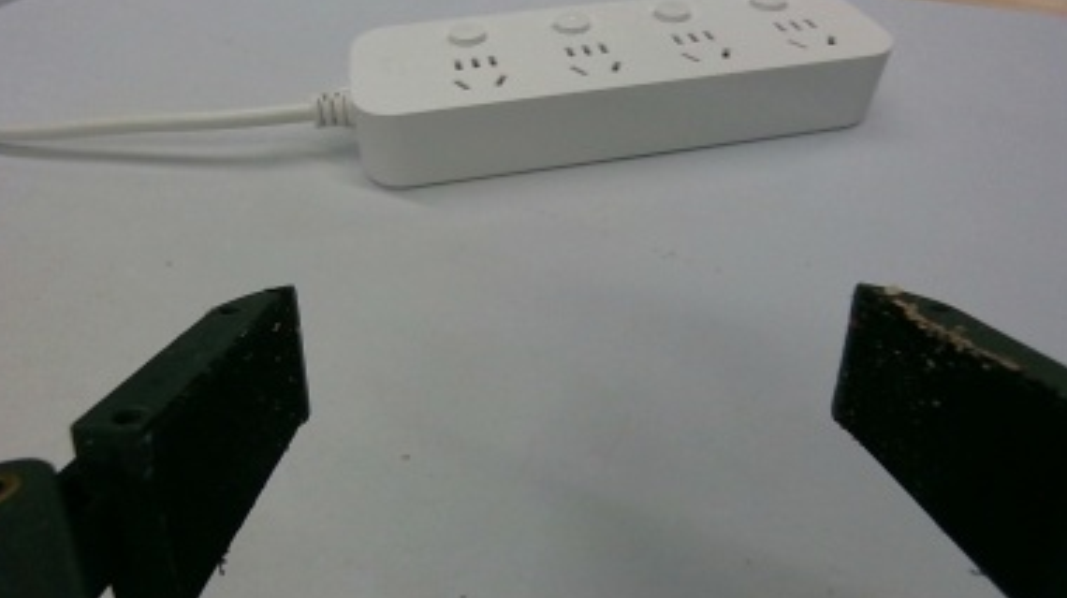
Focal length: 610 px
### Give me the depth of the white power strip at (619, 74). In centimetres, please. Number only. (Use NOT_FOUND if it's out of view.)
21.3

